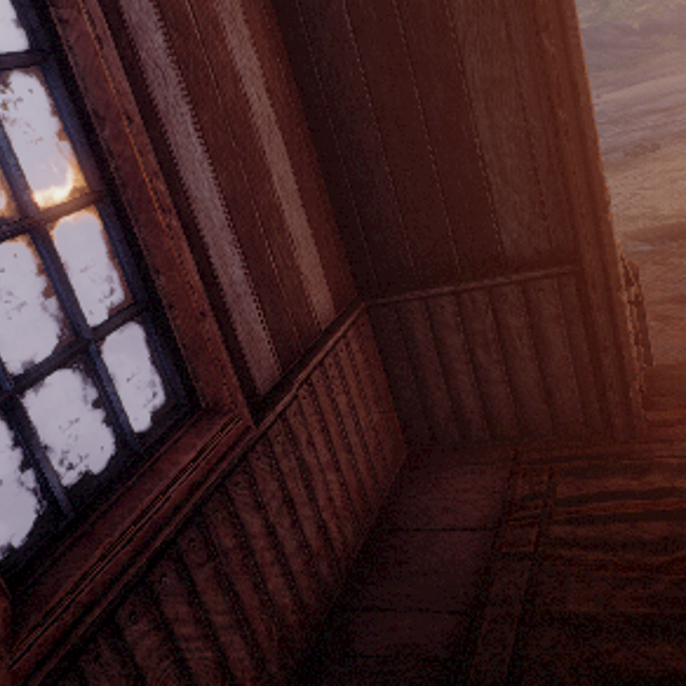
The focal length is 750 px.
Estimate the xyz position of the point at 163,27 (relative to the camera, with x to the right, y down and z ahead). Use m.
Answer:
(-0.59, -1.02, 2.46)

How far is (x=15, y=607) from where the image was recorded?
1.55 metres

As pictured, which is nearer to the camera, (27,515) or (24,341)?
(24,341)

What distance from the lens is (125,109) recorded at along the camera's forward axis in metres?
2.09

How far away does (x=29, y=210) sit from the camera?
1.83 m

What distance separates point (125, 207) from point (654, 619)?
2025 millimetres

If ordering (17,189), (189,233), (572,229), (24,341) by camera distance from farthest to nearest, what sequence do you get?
1. (24,341)
2. (572,229)
3. (189,233)
4. (17,189)

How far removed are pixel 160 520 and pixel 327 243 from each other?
5.74ft

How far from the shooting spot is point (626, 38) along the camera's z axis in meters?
25.8

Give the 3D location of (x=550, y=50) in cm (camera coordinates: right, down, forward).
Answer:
(76, -108, 287)

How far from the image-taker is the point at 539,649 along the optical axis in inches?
93.3

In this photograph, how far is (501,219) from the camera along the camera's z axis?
3264mm

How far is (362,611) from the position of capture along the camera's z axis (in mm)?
2801

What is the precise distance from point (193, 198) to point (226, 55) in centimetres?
68

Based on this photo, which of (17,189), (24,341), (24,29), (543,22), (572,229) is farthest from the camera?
(24,341)

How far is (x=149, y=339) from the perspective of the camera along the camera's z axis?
223 cm

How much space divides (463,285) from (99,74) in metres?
1.88

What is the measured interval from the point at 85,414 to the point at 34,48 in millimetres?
4837

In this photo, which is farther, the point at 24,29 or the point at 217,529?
the point at 217,529

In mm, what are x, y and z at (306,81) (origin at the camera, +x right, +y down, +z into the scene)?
(-166, -1130, 3298)

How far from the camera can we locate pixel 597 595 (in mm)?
2527

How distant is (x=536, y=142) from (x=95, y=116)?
1809 mm
